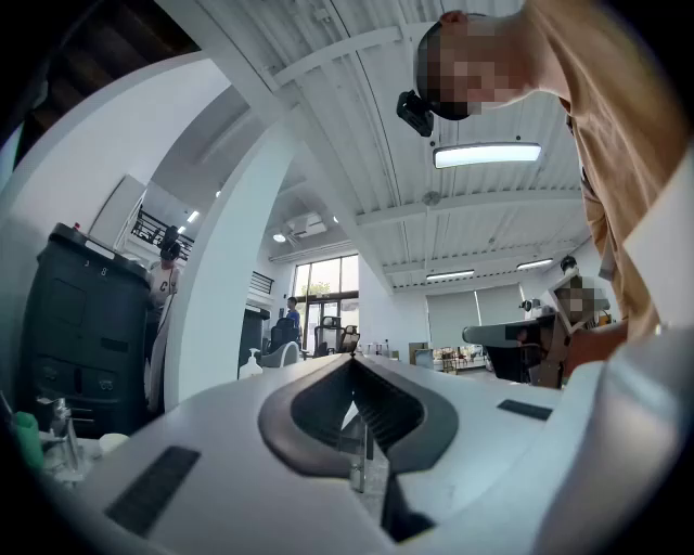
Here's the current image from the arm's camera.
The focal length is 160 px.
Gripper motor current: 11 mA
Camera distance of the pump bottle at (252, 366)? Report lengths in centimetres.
63 cm
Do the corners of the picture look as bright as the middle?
No, the corners are dark, while the middle of the picture is well lit.
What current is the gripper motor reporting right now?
The gripper motor current reads 11 mA.
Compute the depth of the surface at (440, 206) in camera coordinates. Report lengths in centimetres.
188 cm
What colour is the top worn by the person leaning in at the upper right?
Brown or tan
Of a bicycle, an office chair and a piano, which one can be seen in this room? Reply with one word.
Chair
